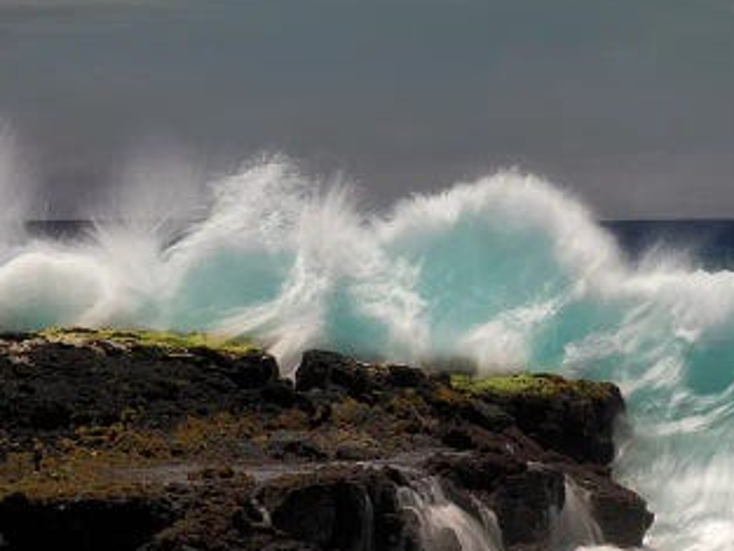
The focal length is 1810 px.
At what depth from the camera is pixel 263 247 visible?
3434cm

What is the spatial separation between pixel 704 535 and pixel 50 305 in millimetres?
15512

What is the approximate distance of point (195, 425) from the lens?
2100cm

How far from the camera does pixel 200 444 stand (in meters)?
20.3

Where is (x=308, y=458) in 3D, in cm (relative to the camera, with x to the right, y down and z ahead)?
(-64, 202, 2021)

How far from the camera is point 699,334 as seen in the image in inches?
1273

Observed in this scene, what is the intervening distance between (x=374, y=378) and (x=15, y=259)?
44.3 ft

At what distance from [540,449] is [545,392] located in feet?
5.73

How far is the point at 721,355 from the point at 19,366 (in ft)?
46.2

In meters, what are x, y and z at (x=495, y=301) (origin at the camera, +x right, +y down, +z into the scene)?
(2.37, 0.47, 33.33)

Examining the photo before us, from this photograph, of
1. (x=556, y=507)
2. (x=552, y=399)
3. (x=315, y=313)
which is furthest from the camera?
(x=315, y=313)

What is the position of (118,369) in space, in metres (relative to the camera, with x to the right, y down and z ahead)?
(-3.06, 1.16, 22.83)

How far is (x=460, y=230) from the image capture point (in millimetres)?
34740

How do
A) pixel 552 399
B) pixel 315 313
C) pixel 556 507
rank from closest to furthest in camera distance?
pixel 556 507, pixel 552 399, pixel 315 313

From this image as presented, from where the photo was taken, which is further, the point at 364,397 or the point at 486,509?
the point at 364,397

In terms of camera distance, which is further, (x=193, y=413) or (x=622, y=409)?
(x=622, y=409)

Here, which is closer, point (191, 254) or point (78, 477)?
point (78, 477)

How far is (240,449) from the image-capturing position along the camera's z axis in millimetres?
20270

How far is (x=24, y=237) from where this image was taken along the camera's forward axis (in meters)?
37.9

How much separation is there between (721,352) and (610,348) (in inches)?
77.2

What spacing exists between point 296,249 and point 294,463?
46.8 ft

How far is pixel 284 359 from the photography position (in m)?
30.4

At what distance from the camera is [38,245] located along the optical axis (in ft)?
124
